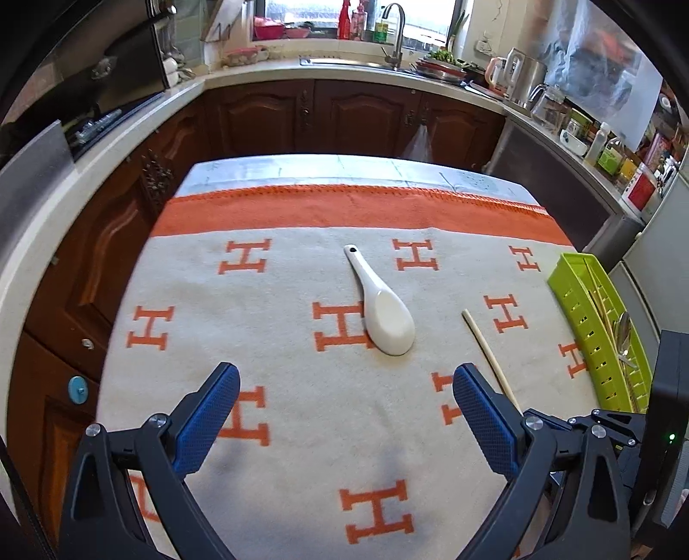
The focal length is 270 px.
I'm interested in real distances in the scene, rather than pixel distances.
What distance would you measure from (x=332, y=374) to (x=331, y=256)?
11.8cm

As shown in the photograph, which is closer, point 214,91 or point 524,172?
point 214,91

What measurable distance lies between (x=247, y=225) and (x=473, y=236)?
0.276 metres

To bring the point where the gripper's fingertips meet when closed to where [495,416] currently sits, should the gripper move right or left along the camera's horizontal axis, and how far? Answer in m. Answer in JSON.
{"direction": "right", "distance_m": 0.053}

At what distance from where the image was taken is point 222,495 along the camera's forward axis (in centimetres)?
12.6

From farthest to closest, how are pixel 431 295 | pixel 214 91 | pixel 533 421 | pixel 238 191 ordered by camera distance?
pixel 214 91
pixel 238 191
pixel 431 295
pixel 533 421

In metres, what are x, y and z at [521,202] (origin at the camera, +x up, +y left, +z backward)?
(0.174, -0.344, -0.406)

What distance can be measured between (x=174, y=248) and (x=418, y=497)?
322 millimetres

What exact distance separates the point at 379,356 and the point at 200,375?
0.141 m

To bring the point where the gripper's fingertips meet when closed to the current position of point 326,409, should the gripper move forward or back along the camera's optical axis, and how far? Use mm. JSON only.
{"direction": "forward", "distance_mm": 44}

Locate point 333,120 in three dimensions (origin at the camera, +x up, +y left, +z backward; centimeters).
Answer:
(57.4, 3.2, -75.1)

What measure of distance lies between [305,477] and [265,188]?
0.318 meters

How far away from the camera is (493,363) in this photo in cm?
20.5

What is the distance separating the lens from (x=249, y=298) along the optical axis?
22.1cm

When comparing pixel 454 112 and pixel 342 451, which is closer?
pixel 342 451

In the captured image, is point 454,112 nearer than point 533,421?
No

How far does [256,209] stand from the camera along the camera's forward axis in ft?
0.957

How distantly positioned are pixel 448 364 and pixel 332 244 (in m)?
0.160

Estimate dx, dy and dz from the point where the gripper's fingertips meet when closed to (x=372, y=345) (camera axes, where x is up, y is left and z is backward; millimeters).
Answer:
(-8, -24, -77)

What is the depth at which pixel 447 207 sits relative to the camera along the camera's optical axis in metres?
0.335

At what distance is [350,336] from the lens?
21.0 cm

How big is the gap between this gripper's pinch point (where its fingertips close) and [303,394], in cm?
6.8

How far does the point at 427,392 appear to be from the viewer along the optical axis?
0.616 ft

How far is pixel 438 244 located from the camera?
0.287m

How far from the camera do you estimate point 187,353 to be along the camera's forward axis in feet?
0.602

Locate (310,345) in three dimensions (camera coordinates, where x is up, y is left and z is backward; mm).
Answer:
(-41, 25, -202)

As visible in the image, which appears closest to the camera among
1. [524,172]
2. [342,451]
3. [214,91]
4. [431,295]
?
[342,451]
